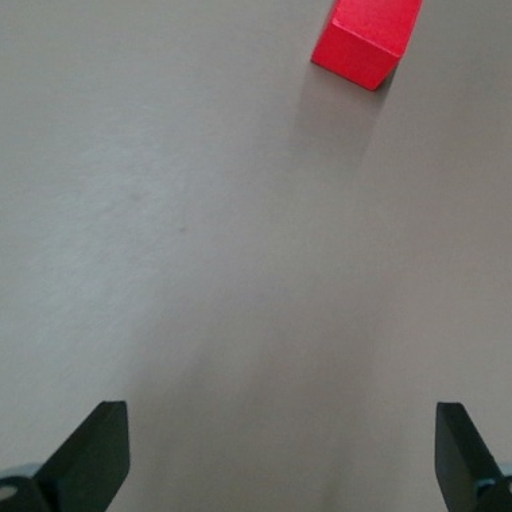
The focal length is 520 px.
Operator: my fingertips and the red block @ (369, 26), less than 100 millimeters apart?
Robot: No.
